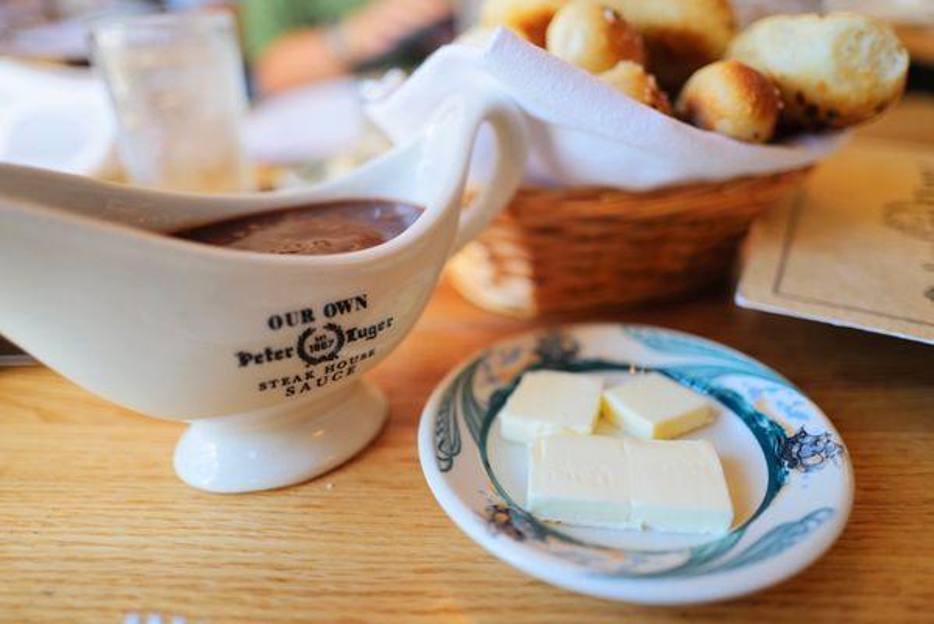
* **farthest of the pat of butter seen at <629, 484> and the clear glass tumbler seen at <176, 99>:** The clear glass tumbler.
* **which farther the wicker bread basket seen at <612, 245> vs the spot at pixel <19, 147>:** The spot at pixel <19, 147>.
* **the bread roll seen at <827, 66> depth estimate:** 41 centimeters.
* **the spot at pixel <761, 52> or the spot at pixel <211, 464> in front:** The spot at pixel <211, 464>.
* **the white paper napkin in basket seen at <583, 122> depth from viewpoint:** 38 centimeters.
